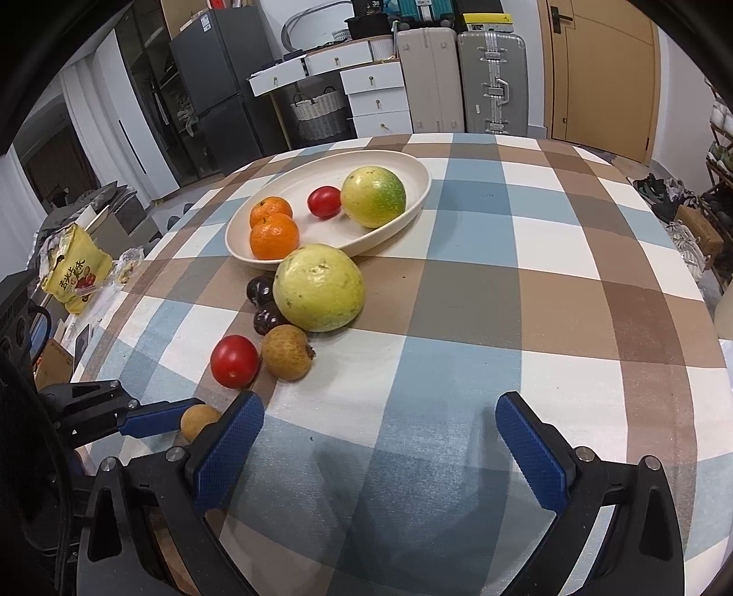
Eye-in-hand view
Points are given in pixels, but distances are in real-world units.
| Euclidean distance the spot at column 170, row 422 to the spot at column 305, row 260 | 12.4 cm |
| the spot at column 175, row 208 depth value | 201.1 cm |
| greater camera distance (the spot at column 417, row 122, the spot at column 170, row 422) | The spot at column 417, row 122 |
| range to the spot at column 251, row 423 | 9.7 cm |
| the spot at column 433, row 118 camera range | 128.3 cm |
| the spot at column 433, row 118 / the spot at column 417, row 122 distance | 10.1 cm |
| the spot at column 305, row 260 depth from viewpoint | 13.5 cm |
